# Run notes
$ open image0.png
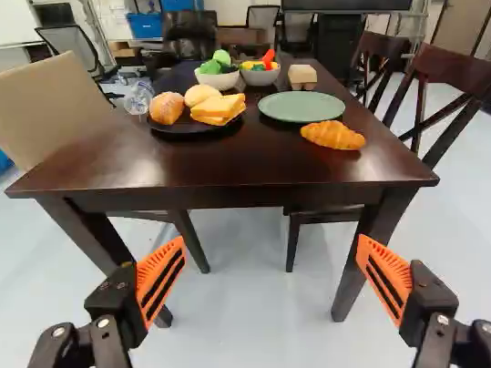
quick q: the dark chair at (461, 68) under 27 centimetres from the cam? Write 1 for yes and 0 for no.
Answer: 0
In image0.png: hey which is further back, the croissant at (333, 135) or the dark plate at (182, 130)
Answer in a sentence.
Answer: The dark plate is deeper.
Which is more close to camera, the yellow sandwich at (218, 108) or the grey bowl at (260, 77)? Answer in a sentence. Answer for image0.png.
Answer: Pretty sure it's the yellow sandwich.
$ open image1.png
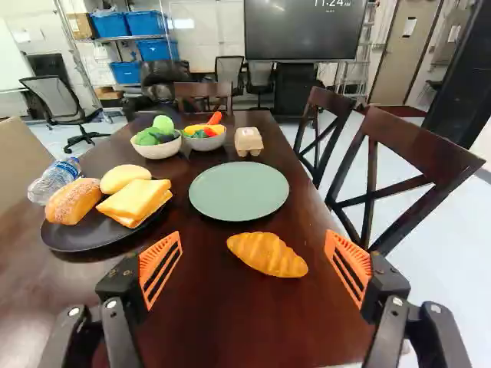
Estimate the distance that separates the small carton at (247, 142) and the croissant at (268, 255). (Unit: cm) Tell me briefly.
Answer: 42.2 centimetres
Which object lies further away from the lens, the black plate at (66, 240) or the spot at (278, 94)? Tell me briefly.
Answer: The spot at (278, 94), I'd say.
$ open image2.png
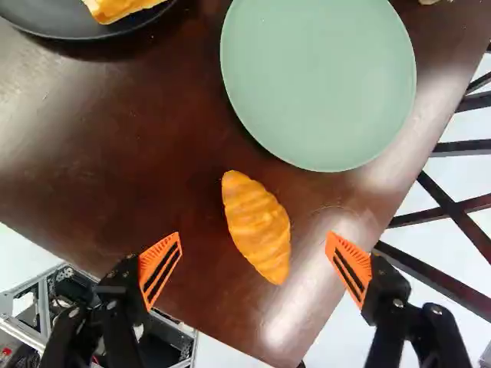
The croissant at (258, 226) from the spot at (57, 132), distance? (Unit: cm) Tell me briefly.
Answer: Approximately 23.5 centimetres.
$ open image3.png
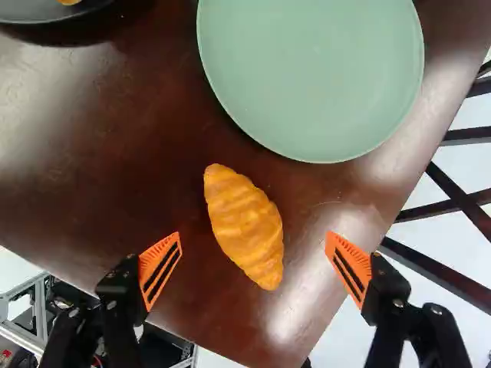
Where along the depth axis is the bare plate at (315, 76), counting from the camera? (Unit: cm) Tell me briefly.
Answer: Roughly 20.2 centimetres from the viewpoint.
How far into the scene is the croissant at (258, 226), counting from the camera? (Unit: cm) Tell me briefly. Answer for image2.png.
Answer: Depth: 18.6 centimetres.
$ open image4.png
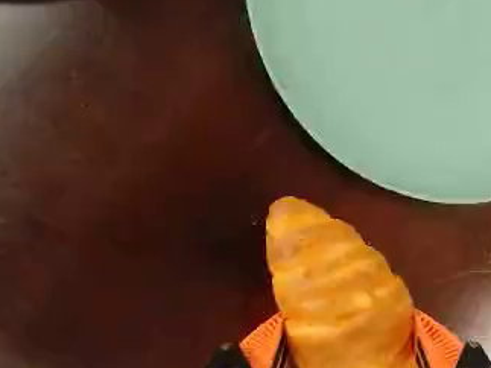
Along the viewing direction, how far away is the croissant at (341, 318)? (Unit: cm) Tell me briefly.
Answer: Estimated at 15.0 centimetres.
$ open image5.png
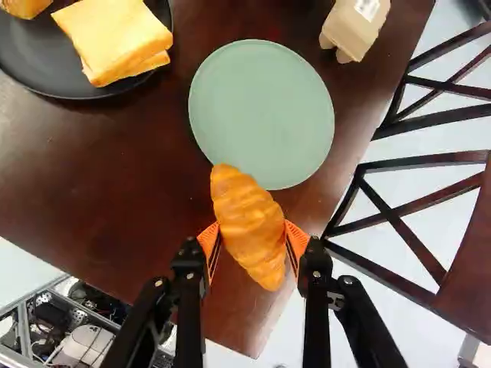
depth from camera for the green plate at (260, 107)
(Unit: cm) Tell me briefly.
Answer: Looks like 31.5 centimetres.
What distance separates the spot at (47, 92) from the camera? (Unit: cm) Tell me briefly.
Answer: Around 23.3 centimetres.
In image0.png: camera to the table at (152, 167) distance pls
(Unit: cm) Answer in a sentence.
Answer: The depth is 45.0 centimetres.
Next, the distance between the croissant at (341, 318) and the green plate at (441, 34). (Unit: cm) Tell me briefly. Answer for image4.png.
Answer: Around 19.7 centimetres, point to point.
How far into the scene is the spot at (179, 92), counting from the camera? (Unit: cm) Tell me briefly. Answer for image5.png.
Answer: Somewhere near 28.9 centimetres.
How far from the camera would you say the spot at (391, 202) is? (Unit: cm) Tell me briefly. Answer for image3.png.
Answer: Somewhere near 23.2 centimetres.
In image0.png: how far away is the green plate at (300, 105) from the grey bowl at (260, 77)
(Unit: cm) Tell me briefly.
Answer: About 23.7 centimetres.
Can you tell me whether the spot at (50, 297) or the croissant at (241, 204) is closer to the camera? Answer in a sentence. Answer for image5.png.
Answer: The croissant at (241, 204) is the nearer one.
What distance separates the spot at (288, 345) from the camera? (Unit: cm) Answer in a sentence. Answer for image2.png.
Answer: It's roughly 24.5 centimetres from the lens.
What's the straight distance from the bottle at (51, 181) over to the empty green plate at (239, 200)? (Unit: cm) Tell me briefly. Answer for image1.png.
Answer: ~46.2 centimetres
